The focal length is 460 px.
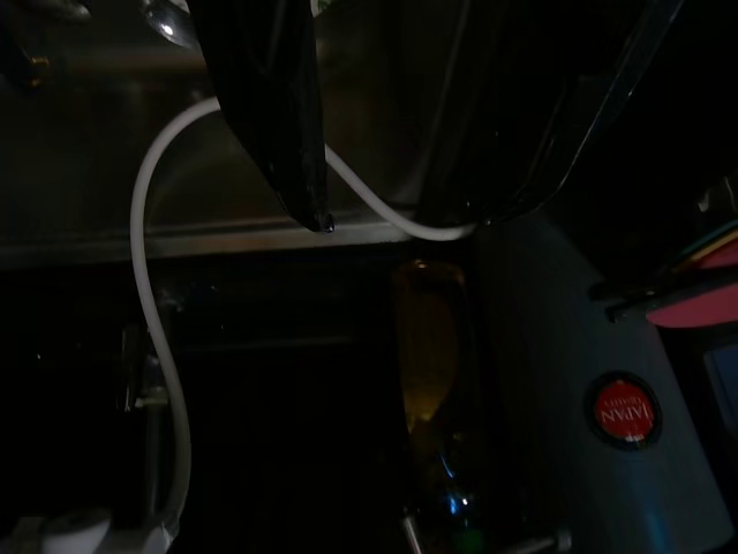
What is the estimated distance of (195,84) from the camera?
436mm

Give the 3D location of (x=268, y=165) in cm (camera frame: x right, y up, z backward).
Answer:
(-1.8, 2.2, -8.4)

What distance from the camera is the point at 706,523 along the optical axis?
252 mm

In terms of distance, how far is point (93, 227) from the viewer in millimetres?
402

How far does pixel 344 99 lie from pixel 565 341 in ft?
0.922

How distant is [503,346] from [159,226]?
1.022 ft

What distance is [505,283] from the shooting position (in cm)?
33.1

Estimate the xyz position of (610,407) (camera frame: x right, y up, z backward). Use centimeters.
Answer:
(14.6, -7.5, -27.1)

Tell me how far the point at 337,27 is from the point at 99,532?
0.426 metres

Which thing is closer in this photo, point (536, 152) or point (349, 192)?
point (536, 152)

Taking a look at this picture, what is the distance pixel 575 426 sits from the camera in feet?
0.905

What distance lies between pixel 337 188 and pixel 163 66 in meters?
0.210

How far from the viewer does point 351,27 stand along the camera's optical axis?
41.1cm

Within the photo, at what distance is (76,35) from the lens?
1.340ft

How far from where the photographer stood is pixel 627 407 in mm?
270

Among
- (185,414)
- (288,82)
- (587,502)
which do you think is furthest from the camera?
(185,414)

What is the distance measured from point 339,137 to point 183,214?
0.515ft

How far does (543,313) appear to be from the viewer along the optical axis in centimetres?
30.5

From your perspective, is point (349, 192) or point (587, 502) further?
point (349, 192)

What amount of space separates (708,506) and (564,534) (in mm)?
82

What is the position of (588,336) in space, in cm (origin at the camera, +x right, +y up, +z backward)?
(14.1, -3.4, -28.9)

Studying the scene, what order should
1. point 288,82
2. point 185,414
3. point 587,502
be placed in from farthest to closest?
point 185,414 > point 587,502 > point 288,82

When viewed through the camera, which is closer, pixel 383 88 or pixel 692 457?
pixel 692 457
